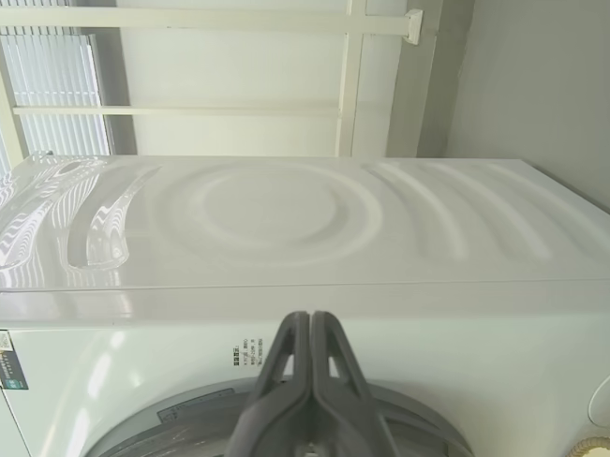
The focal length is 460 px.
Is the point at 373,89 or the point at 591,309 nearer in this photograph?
the point at 591,309

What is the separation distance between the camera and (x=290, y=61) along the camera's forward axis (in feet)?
4.482

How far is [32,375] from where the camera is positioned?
16.25 inches

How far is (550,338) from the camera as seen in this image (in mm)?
429

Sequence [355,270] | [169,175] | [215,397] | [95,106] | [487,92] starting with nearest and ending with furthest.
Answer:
[215,397], [355,270], [169,175], [487,92], [95,106]

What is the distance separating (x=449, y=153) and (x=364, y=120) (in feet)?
1.148

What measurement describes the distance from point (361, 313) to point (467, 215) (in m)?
0.286

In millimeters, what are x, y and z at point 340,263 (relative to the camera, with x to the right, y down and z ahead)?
(34, 37, 477)

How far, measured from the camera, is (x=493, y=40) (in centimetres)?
101.6

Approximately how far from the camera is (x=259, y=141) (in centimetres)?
146.5

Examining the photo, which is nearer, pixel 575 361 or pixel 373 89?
pixel 575 361

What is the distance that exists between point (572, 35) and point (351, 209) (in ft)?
1.575

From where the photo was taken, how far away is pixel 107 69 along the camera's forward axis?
133.6 centimetres

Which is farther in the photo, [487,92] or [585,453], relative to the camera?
[487,92]

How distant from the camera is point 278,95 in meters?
1.405

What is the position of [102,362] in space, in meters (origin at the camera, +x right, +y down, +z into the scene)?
(-0.180, 0.118, 0.388)

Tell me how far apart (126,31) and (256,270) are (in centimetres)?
110.8

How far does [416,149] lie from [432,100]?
4.99 inches

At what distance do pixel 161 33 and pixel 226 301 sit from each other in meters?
1.127

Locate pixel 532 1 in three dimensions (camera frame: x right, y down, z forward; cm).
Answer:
(40.9, -40.9, 88.3)

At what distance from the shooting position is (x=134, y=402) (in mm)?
408

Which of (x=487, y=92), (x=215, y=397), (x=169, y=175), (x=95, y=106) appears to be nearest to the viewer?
(x=215, y=397)

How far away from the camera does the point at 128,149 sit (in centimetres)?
143.4
